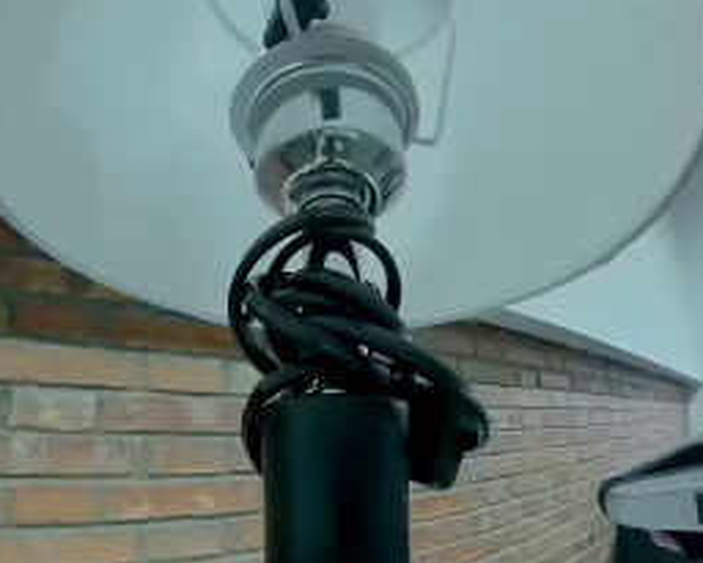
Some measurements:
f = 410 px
Query: I'd like to know the distance between the point at x=676, y=416 and the point at x=229, y=355. Answer in mm.
Result: 2796 mm
Query: Identify whichever of the point at x=632, y=410 and the point at x=12, y=465 lies farther from the camera.
Result: the point at x=632, y=410
Query: Compare the point at x=229, y=355 with the point at x=569, y=517: which one is closer to the camera?
Result: the point at x=229, y=355
Query: Determine the distance from the point at x=12, y=465 to the point at x=561, y=297. Answer in mm.
Result: 1169 mm
Query: Which of the point at x=652, y=322 and the point at x=561, y=297 is the camera farther from?
Result: the point at x=652, y=322
Query: How distant is the point at x=652, y=322 from the point at x=632, y=410 (mm)?
Result: 393 mm
